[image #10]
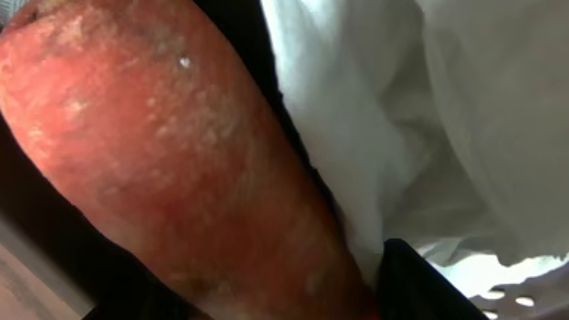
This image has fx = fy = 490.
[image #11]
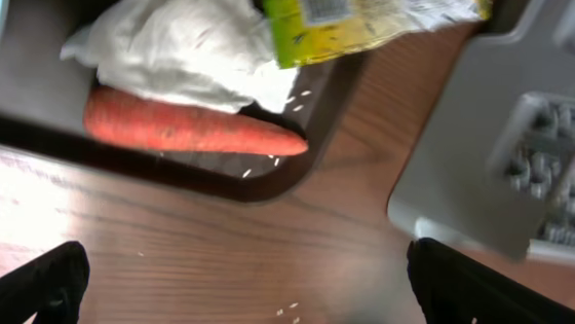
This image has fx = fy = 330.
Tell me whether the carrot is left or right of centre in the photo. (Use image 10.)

left

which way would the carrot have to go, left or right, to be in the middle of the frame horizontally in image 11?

right

